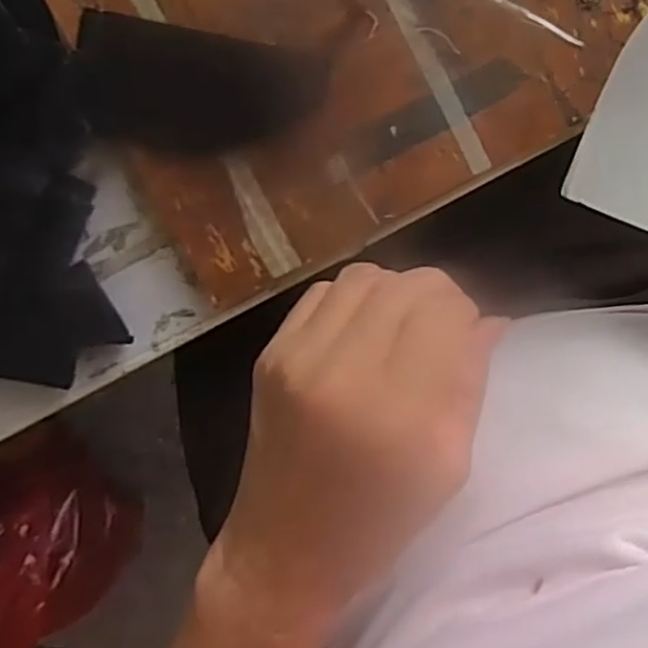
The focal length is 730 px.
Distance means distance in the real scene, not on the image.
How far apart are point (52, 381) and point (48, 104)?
125mm

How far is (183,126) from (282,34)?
6.1cm

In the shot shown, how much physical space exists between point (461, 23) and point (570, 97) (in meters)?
0.059

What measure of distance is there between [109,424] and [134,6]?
0.974 metres

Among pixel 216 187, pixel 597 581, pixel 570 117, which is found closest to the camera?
pixel 597 581

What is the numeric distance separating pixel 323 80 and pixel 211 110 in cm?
5.2

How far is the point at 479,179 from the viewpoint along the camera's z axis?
0.317 m

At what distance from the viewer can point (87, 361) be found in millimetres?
372

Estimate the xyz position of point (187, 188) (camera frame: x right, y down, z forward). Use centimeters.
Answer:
(-5.9, -6.4, 33.8)

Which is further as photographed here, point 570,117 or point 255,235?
point 255,235

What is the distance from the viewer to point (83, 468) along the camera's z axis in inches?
47.49

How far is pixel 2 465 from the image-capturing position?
3.668 ft

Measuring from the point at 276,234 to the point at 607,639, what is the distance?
207mm

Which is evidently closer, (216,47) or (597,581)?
(597,581)

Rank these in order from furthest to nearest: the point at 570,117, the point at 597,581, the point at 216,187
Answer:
the point at 216,187 → the point at 570,117 → the point at 597,581

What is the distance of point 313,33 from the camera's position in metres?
0.311

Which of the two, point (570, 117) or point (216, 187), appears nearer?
point (570, 117)

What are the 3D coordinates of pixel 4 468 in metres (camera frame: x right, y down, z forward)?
(-0.414, 0.177, 1.120)

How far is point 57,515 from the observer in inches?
44.78

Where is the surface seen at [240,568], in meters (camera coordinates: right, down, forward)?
(-0.024, 0.077, 0.263)

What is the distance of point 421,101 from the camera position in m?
0.311

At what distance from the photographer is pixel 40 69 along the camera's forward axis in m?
0.335

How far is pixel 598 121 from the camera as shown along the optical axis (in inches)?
10.70
